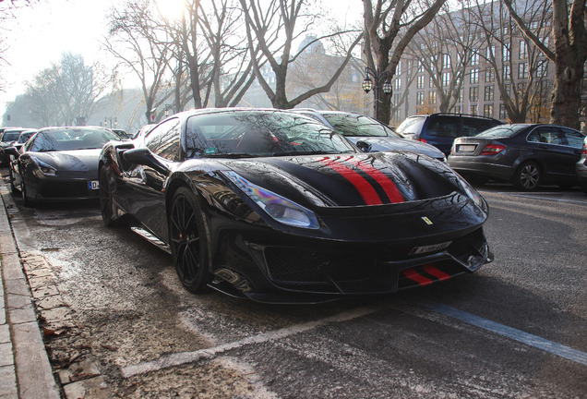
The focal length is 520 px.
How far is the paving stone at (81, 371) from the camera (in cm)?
242.8
